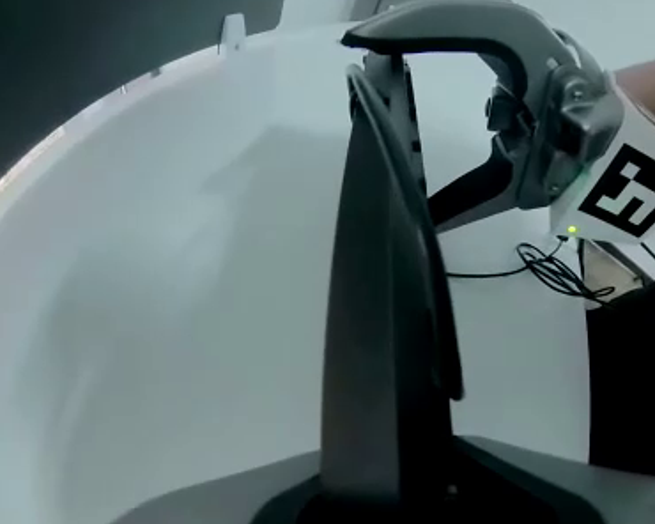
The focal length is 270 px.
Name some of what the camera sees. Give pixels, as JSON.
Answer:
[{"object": "keyboard", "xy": [381, 300]}]

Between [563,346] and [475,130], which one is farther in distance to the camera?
[475,130]

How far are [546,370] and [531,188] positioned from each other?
0.469 ft

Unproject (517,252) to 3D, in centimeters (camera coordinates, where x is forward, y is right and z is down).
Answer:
(21.6, 18.1, -1.6)

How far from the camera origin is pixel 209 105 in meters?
0.272

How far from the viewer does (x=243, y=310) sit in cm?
15.7

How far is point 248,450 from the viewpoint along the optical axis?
11.6 cm

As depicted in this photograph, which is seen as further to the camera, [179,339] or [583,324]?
[583,324]

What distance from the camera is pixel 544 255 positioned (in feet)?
0.723

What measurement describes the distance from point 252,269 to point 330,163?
0.121 meters

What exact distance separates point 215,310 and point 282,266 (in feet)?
0.157

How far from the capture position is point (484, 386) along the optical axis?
141 mm

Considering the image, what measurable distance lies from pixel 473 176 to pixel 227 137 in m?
0.211

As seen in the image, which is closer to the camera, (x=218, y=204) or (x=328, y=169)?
(x=218, y=204)

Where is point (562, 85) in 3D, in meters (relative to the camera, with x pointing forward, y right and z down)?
(0.086, 0.101, -0.092)

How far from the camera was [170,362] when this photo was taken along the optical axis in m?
0.137

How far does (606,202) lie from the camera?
0.093 meters

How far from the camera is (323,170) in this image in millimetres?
232
